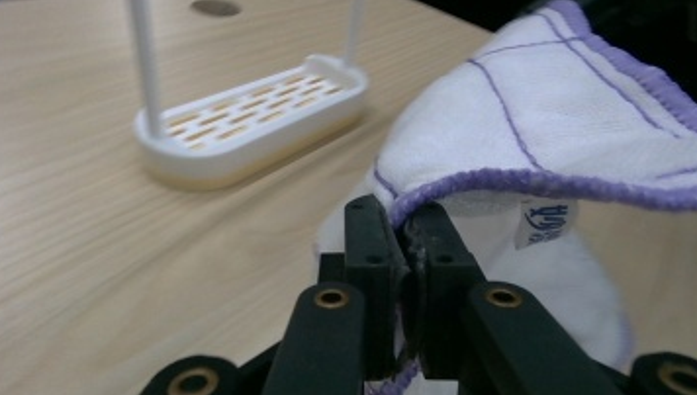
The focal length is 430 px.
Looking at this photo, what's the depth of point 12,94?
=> 27.3 cm
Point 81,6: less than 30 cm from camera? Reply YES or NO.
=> NO
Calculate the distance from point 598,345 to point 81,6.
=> 46.4 cm
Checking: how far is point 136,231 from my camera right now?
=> 20.9 cm
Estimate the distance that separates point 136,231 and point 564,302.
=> 20.6 cm
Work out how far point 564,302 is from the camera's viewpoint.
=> 19.1 cm
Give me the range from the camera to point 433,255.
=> 7.8 cm
